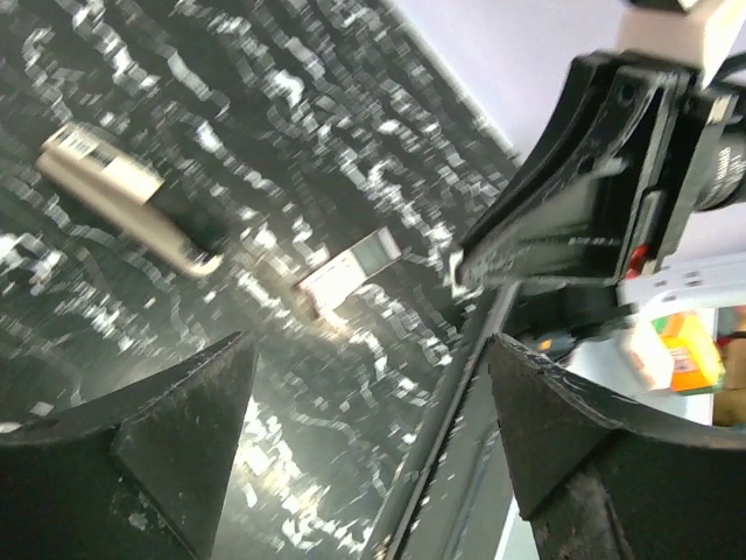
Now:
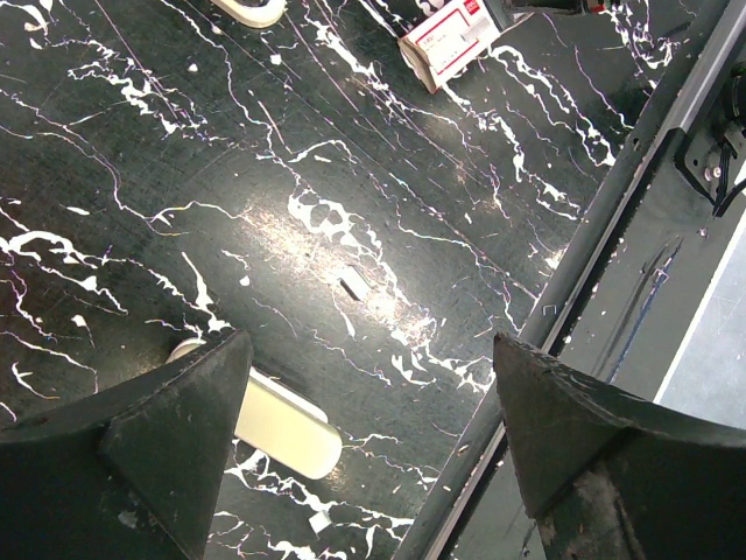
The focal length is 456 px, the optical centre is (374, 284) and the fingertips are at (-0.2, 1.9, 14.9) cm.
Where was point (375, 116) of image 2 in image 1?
[276, 335]
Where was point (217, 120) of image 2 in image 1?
[165, 336]
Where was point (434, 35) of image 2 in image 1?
[319, 282]
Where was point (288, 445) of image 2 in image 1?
out of view
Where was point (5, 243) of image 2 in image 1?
out of view
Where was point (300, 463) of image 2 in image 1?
out of view
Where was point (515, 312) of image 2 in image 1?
[383, 479]
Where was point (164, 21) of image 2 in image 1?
[133, 273]
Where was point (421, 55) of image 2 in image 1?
[310, 295]
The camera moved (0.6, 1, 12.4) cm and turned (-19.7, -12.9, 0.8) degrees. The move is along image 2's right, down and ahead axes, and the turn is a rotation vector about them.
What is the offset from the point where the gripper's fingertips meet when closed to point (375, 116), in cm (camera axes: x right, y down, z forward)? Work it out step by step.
Same point in image 1: (276, 335)
Lens distortion: small
With the camera's turn undone = (276, 335) rotated by (19.7, 12.9, -0.8) degrees = (380, 177)
Disparity in y = 177 − 116 = 61 px
Pixels from centre = 177 − 284 = -107 px
Depth = (focal length × move down − pixels from centre × move ahead) / disparity = (456 × 1 − (-107) × 12.4) / 61 = (456 − (-1326.8)) / 61 = 1782.8 / 61 = 29.2 cm
Right of the camera = (x − centre x) × depth / focal length = (375 − 374) × 29.2 / 456 = 0.1 cm
Down from the camera = (y − centre y) × depth / focal length = (116 − 284) × 29.2 / 456 = -10.8 cm
From the fingertips = (right, down, depth) − fingertips = (0.1, -10.8, 29.2) − (-0.2, 1.9, 14.9) = (0.3, -12.7, 14.3) cm
Is that point where the fingertips would close? no
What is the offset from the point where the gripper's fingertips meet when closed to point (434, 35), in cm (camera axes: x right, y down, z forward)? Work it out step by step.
Same point in image 1: (319, 282)
Lens distortion: small
With the camera's turn undone = (319, 282) rotated by (19.7, 12.9, -0.8) degrees = (422, 118)
Disparity in y = 118 − 35 = 83 px
Pixels from centre = 118 − 284 = -166 px
Depth = (focal length × move down − pixels from centre × move ahead) / disparity = (456 × 1 − (-166) × 12.4) / 83 = (456 − (-2058.4)) / 83 = 2514.4 / 83 = 30.3 cm
Right of the camera = (x − centre x) × depth / focal length = (434 − 374) × 30.3 / 456 = 4.0 cm
Down from the camera = (y − centre y) × depth / focal length = (35 − 284) × 30.3 / 456 = -16.5 cm
From the fingertips = (right, down, depth) − fingertips = (4.0, -16.5, 30.3) − (-0.2, 1.9, 14.9) = (4.2, -18.4, 15.4) cm
Is that point where the fingertips would close? no
